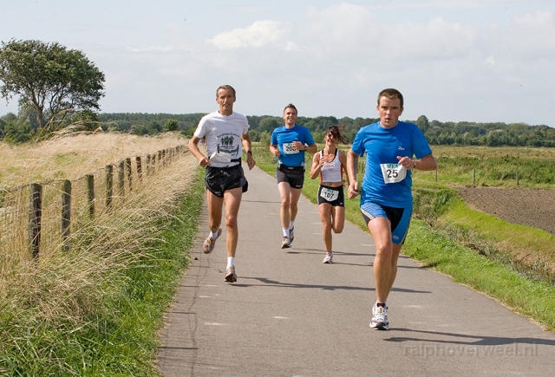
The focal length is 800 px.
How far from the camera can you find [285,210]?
38.1ft

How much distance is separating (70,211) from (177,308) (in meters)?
1.54

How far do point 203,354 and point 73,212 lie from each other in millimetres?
3704

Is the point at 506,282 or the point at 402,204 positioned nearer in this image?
the point at 402,204

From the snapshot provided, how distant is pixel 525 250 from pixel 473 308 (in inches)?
761

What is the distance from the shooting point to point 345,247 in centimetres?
1222

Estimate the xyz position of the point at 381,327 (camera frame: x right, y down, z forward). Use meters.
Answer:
(0.89, 1.18, 6.79)

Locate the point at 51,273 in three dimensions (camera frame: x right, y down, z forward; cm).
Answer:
(-175, 66, 616)

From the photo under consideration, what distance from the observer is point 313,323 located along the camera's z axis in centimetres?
697

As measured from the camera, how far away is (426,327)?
23.0 feet

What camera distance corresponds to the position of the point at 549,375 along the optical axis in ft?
18.3

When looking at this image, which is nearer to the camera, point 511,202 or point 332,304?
point 332,304

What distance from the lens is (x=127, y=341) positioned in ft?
18.9

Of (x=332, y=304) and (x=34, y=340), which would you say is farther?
(x=332, y=304)

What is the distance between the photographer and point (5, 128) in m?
15.7

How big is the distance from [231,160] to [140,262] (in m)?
1.55

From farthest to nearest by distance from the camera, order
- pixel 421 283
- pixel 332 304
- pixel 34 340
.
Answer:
1. pixel 421 283
2. pixel 332 304
3. pixel 34 340

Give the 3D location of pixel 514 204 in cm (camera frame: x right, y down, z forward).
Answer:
(1233, 81, 4134)

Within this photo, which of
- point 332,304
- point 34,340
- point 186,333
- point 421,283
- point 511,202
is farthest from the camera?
point 511,202

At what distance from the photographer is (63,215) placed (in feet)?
26.1

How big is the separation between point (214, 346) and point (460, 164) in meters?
63.9

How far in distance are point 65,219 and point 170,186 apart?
6.48m

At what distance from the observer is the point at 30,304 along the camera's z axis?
18.6 ft
